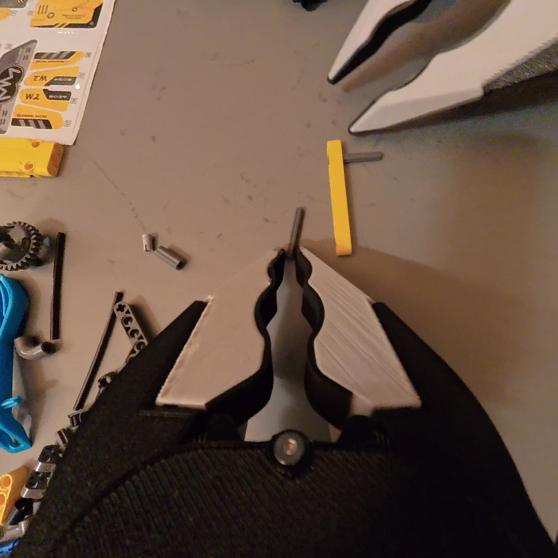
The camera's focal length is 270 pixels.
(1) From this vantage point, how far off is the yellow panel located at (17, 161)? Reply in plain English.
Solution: I'd say 18.1 cm.
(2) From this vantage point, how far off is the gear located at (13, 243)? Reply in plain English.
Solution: I'd say 15.7 cm.
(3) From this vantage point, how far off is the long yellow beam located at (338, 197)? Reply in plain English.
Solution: I'd say 15.4 cm.
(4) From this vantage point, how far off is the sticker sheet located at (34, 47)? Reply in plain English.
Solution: I'd say 21.0 cm.
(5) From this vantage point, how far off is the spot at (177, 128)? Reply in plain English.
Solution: I'd say 18.1 cm.
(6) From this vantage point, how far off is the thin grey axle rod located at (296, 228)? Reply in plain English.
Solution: I'd say 15.5 cm.
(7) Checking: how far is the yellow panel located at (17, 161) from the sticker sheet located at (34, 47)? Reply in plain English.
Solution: I get 10.2 cm.
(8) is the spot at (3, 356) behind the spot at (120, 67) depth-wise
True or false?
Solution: false
